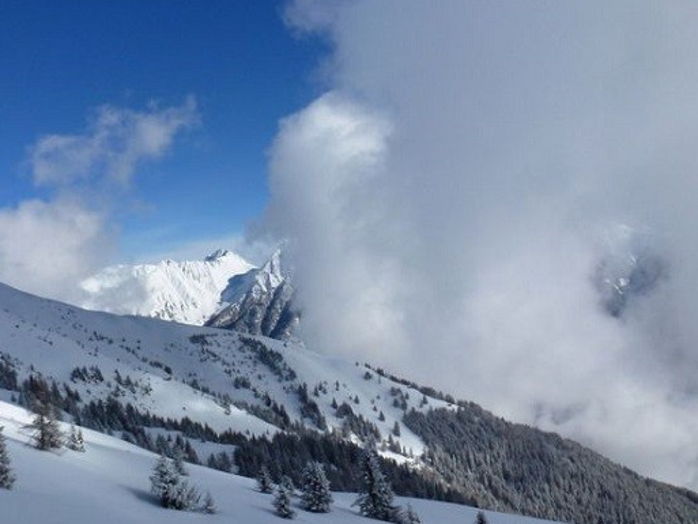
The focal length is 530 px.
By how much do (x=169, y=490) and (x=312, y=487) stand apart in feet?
56.9

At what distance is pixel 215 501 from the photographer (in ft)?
138

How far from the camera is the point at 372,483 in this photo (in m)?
55.4

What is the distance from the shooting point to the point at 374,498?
5559 centimetres

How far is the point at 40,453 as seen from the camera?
132 ft

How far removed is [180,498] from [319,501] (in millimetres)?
17580

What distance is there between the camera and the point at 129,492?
37.5 meters

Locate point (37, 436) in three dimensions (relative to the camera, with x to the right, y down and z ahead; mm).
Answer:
(-27761, 15401, 44549)

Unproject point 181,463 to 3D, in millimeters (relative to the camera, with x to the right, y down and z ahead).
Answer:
(-15123, 17949, 46065)

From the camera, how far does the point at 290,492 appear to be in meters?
46.5

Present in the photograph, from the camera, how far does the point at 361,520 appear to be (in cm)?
5065

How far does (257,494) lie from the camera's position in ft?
175

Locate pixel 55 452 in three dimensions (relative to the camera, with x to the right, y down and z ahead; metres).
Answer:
(-25.22, 16.22, 43.03)

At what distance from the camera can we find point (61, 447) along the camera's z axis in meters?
44.9

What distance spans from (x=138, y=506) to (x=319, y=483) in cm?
2050
